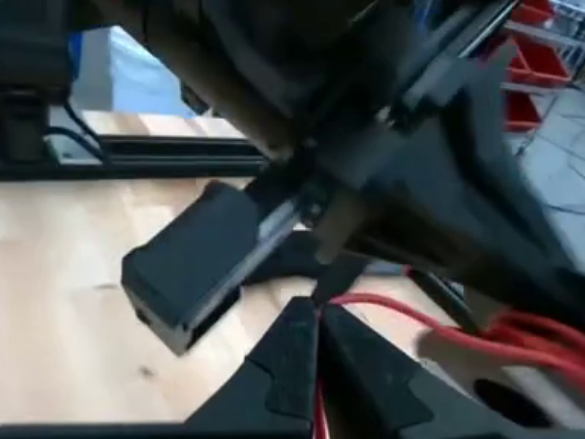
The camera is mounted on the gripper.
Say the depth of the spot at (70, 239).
441 mm.
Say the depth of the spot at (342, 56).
135 mm.
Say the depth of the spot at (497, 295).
153 mm.
